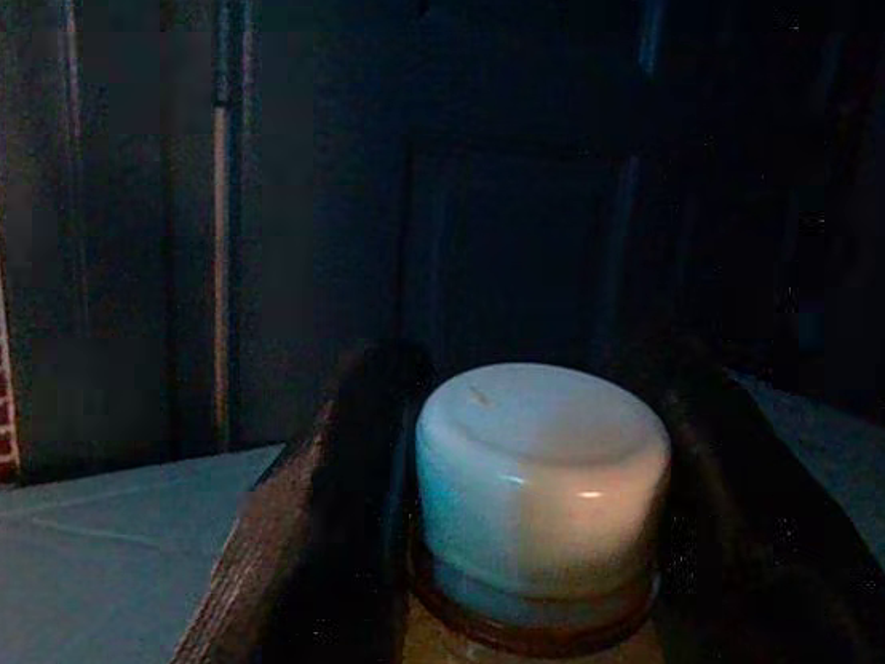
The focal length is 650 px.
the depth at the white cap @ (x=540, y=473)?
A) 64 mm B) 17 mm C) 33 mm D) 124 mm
A
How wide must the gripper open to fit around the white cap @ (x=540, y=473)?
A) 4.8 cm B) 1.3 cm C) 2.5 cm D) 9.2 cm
C
